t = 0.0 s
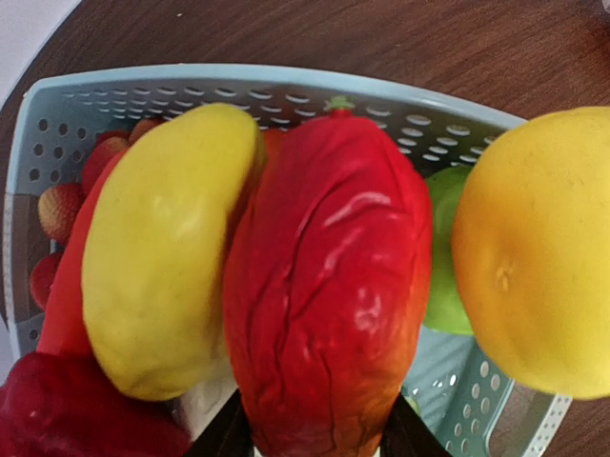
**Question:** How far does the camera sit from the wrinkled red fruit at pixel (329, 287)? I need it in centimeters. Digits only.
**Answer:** 5.9

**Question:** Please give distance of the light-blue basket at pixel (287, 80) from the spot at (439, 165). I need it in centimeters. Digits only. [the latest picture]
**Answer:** 8.9

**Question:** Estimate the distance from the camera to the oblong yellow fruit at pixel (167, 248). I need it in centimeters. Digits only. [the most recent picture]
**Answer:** 7.6

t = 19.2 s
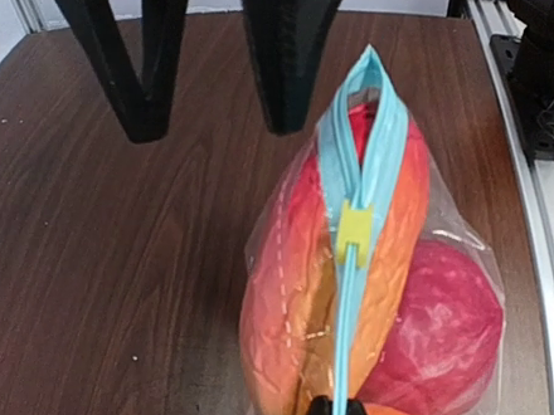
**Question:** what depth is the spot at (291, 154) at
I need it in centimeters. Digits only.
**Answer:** 35.7

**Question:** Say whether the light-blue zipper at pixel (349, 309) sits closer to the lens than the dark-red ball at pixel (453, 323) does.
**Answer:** Yep.

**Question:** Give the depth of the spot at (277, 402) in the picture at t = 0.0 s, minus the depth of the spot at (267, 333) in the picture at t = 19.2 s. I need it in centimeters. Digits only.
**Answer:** -4.3

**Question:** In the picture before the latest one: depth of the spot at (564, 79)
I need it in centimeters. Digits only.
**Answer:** 15.1

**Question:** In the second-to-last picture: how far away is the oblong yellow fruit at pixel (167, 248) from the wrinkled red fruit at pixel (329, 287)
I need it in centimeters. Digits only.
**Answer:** 4.4

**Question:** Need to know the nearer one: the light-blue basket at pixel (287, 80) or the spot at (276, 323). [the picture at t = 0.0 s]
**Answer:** spot at (276, 323)

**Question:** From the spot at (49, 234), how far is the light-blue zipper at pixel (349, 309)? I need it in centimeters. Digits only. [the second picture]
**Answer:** 32.9

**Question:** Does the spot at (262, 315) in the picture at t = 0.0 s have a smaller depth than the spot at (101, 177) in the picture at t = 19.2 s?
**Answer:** Yep.

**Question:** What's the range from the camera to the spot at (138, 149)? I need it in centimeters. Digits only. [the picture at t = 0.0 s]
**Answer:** 8.3

